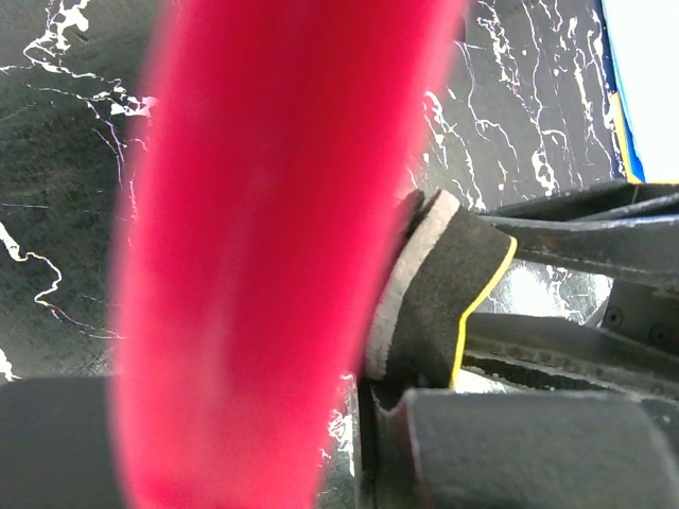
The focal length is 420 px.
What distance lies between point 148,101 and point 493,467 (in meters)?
0.251

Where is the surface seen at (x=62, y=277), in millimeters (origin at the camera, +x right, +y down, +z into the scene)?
(-146, 10, 214)

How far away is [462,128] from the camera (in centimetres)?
34.5

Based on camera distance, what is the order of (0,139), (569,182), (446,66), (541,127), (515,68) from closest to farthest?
(0,139)
(446,66)
(515,68)
(541,127)
(569,182)

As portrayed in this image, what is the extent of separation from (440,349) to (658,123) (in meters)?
0.572

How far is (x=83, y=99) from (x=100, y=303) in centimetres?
10.8

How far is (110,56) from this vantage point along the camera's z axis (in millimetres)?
218

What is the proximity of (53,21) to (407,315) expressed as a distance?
0.797 ft

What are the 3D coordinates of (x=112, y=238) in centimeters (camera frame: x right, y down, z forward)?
(-12.5, -1.1, 22.4)

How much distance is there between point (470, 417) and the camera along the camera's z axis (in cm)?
3.9

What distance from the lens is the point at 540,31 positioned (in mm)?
385

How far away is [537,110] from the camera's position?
39.1cm

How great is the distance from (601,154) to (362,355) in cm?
48.7

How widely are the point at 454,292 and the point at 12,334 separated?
0.760ft

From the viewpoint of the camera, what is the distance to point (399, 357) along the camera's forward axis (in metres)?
0.071

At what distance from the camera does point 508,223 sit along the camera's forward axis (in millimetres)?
86

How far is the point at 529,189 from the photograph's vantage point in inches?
15.51

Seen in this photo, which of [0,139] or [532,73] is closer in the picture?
[0,139]

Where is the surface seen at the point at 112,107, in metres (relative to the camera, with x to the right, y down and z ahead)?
(-0.123, -0.081, 0.220)

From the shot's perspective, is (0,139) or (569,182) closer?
(0,139)

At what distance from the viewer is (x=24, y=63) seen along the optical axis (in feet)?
0.658

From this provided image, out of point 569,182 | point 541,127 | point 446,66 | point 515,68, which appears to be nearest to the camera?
point 446,66

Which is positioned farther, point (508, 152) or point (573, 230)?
point (508, 152)
